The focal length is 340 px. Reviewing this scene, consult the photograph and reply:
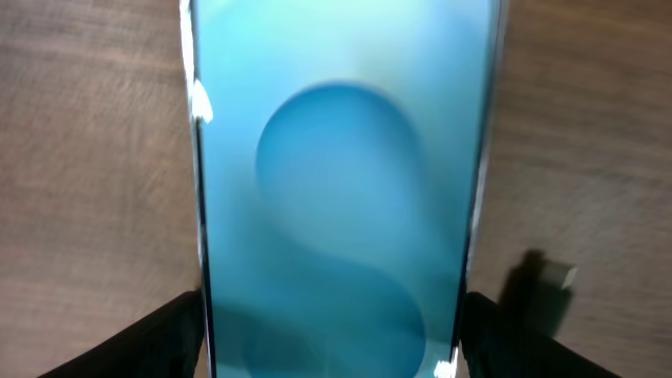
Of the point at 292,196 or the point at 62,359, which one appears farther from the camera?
the point at 62,359

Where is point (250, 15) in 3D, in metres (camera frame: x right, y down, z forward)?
(-0.018, -0.037, 0.072)

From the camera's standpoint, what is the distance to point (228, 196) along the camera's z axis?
0.080 metres

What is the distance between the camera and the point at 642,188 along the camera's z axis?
0.315ft

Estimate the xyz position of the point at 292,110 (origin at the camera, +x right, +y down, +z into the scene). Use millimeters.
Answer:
(-10, -18, 75)

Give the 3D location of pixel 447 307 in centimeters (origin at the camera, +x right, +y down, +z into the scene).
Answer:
(2.9, 3.0, 8.8)

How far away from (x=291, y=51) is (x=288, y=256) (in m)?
0.047

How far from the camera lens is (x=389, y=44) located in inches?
2.88

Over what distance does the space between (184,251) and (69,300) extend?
0.120 feet

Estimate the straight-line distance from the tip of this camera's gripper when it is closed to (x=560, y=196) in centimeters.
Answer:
7.2

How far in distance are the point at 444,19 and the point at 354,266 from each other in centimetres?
5.9

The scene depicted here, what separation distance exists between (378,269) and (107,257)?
0.074 metres

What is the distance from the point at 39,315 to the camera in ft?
0.315

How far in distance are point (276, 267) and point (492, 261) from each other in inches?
2.44

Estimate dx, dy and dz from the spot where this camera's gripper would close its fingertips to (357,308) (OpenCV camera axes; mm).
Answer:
(6, -4, -9)

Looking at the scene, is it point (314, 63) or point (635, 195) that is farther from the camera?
point (635, 195)

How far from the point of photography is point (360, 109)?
7.5 centimetres

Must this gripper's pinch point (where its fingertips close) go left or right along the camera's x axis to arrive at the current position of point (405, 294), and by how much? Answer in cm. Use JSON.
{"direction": "right", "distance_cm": 1.8}

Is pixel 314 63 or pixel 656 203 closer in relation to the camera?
pixel 314 63

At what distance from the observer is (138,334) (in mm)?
68

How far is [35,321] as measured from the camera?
97mm

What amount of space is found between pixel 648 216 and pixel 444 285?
6.6 cm

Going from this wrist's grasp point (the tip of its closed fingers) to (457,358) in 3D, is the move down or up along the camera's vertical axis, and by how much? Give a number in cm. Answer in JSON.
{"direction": "down", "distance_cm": 1.8}

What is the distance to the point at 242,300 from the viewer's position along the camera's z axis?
8.6 centimetres

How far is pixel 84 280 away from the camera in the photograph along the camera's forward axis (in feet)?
0.310
